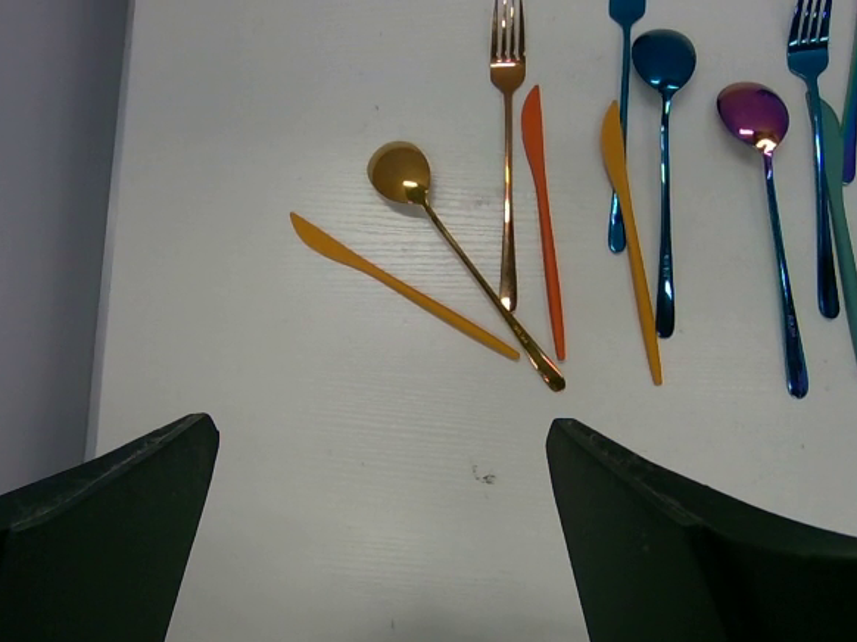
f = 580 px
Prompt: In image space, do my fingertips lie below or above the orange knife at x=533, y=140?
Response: The fingertips appear below the orange knife at x=533, y=140 in the image.

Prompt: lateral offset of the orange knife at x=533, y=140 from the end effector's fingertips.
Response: 9 cm to the right or so.

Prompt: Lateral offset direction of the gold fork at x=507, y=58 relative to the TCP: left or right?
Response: right

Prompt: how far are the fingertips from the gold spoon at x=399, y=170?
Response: Close to 28 cm.

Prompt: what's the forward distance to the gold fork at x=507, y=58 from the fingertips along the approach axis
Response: 33 cm forward.

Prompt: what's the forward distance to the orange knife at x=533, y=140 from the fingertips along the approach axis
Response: Estimated 28 cm.

